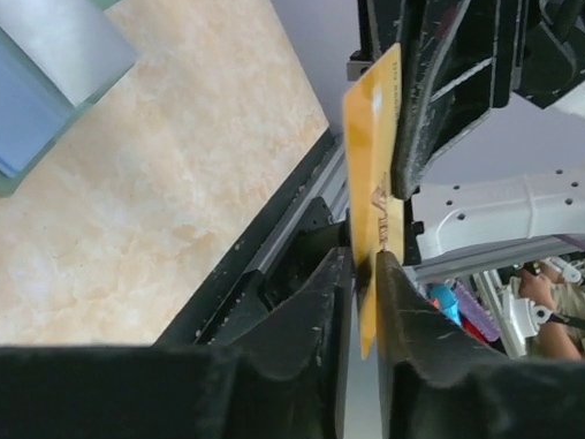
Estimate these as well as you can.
<question>Distance between point (60, 13) and point (217, 17) please
(in centimeters) A rough figure will do.</question>
<answer>About 25 centimetres.</answer>
<question>Given point (217, 17) and point (93, 61), return the one closer to the camera.</question>
<answer>Pretty sure it's point (93, 61).</answer>
<question>Taking 28 centimetres as the threshold, is point (303, 144) beyond it from the camera? True or false?</question>
<answer>True.</answer>
<question>Okay, point (53, 228) versus point (364, 157): which one's closer to the camera?</question>
<answer>Point (364, 157) is in front.</answer>
<question>Could you estimate how far point (60, 13) is from the camera? (in centimeters) A rough figure will do.</question>
<answer>I'd estimate 35 centimetres.</answer>
